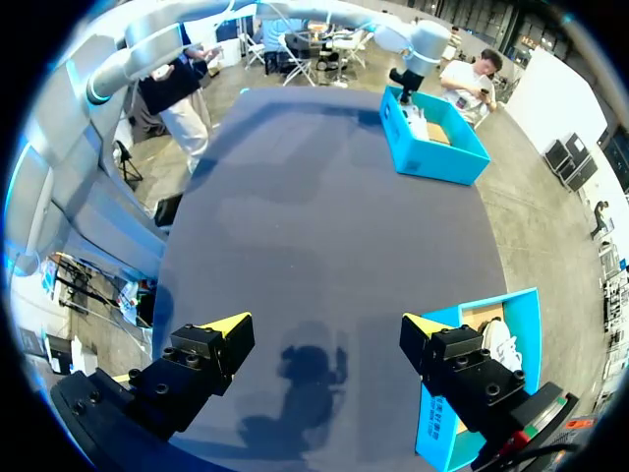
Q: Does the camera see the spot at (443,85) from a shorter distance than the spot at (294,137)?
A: No.
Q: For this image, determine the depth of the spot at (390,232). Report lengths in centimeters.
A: 49.2 centimeters.
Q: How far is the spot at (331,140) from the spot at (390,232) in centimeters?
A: 36.4 centimeters.
